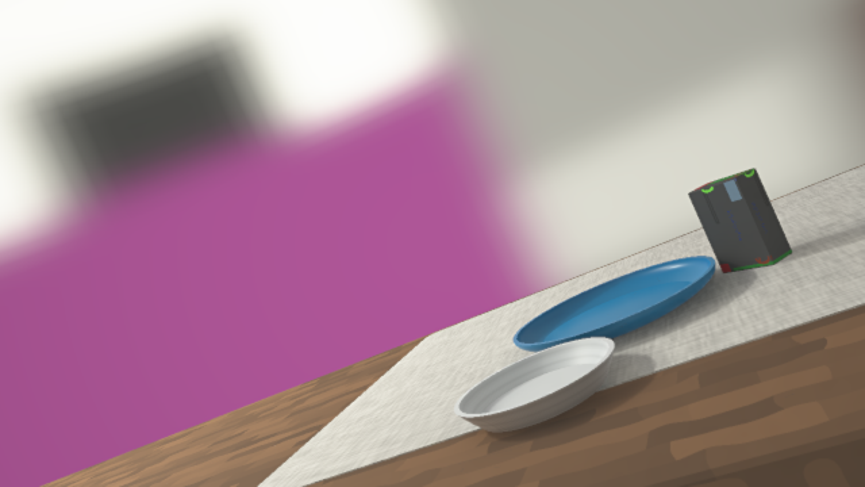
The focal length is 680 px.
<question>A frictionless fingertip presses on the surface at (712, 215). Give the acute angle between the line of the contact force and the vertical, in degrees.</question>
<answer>Approx. 90 degrees</answer>
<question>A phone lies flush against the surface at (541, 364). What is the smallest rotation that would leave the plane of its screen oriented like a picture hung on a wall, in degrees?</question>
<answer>Approx. 37 degrees</answer>
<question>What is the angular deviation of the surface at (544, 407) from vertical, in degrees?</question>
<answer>Approx. 36 degrees</answer>
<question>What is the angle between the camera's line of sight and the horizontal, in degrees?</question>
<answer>Approx. 1 degree</answer>
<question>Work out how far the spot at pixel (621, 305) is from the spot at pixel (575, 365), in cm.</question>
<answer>Approx. 11 cm</answer>
